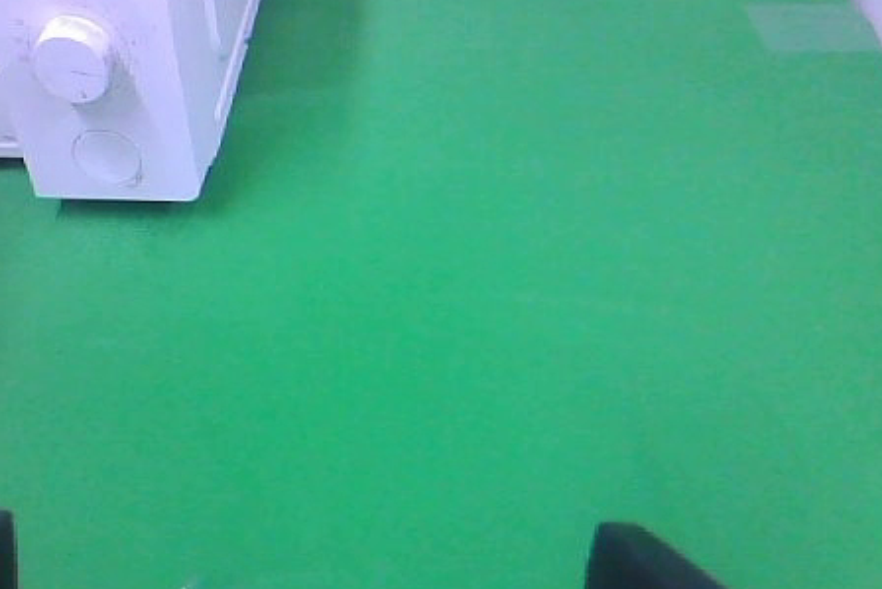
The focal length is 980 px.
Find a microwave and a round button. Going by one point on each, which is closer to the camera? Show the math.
Microwave: pixel (63, 30), depth ~ 44.5 cm
Round button: pixel (107, 156), depth ~ 50.8 cm
Compare the depths: 44.5 < 50.8
Answer: microwave
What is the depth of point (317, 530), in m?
0.409
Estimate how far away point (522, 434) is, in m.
0.436
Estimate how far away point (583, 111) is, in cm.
59.1
